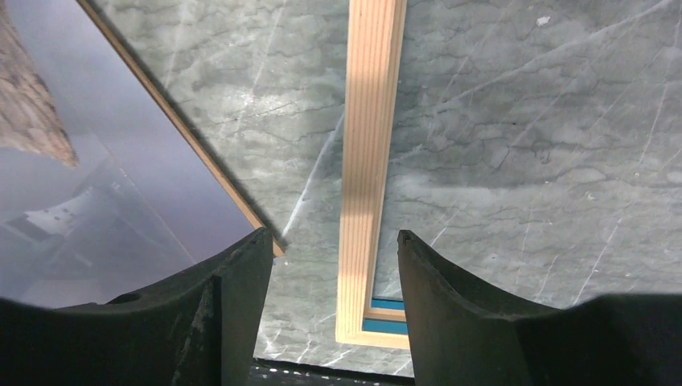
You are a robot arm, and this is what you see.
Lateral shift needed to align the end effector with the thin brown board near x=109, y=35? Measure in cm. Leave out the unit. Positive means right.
-9.4

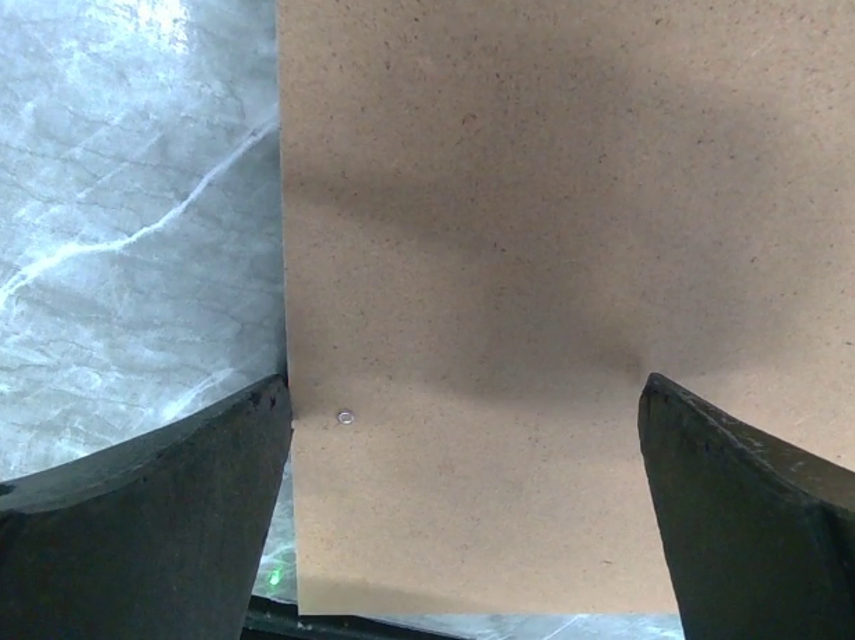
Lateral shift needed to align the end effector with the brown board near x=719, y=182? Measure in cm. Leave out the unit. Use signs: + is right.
+5.2

